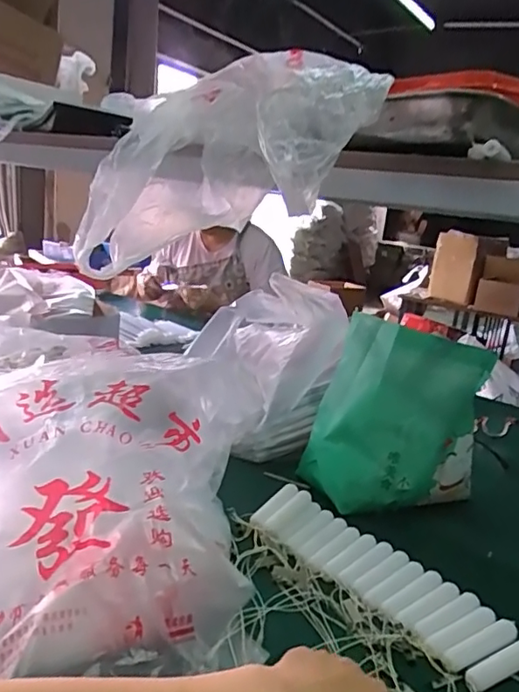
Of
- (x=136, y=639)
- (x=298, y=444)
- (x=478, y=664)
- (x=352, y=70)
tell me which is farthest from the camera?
(x=298, y=444)

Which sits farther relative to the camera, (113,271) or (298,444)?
(298,444)

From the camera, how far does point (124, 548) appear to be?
451 millimetres

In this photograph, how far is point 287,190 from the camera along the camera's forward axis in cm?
48.4

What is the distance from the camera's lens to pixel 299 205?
501mm

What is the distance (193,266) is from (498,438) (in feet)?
3.678

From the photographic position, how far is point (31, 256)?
7.945 feet

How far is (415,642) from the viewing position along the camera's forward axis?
48.5 centimetres

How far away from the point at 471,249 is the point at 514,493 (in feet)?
6.164

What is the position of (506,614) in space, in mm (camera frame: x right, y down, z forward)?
(236, 256, 529)

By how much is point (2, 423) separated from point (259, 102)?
370 millimetres

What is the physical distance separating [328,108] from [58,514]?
415mm

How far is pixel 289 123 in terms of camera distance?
0.501 meters

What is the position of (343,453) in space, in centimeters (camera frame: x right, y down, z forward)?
(10.7, 13.6, 70.1)

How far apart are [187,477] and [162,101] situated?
403mm

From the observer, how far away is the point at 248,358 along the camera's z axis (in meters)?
0.852

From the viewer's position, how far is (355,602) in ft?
1.719

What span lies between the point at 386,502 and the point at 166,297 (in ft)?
4.175

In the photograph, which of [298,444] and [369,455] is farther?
[298,444]

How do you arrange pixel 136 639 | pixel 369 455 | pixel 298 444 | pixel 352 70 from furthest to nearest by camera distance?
1. pixel 298 444
2. pixel 369 455
3. pixel 352 70
4. pixel 136 639

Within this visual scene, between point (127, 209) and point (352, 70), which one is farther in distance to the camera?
point (127, 209)

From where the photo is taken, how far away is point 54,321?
1.008 meters

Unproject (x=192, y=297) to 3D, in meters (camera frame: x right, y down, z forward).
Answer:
(-0.192, -0.139, 1.592)
